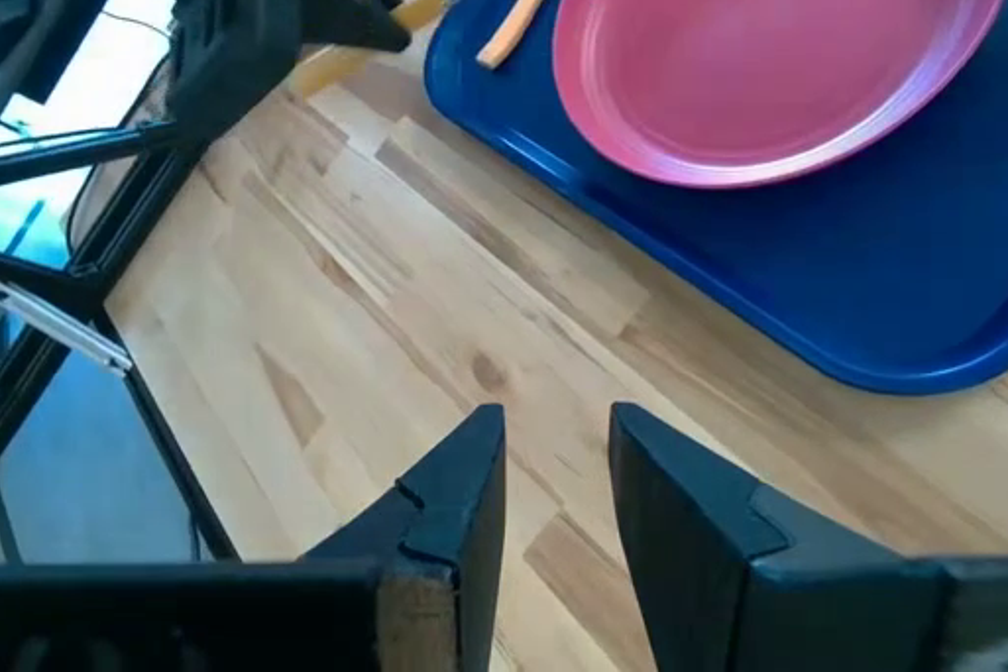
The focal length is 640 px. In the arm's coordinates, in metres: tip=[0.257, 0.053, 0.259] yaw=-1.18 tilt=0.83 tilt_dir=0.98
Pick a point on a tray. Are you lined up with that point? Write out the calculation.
Tray: at (912, 260)
Going straight down, the gripper lands at: (796, 488)
Error right in the picture ~ 0.071 m
Error up in the picture ~ 0.114 m
Picture right, in the arm's axes = (cos(yaw), sin(yaw)) = (cos(-1.18), sin(-1.18)) = (0.381, -0.925)
Picture up, in the arm's axes = (-sin(yaw), cos(yaw)) = (0.925, 0.381)
Move = error right * picture right + error up * picture up = 0.071 * (0.381, -0.925) + 0.114 * (0.925, 0.381) = (0.133, -0.022) m
Goal = tip + move = (0.257, 0.053) + (0.133, -0.022) = (0.390, 0.031) m
Distance to move = sqrt(0.133**2 + (-0.022)**2) = 0.135 m
Lined up (within 0.02 m)? 0.135 >= 0.02, so no
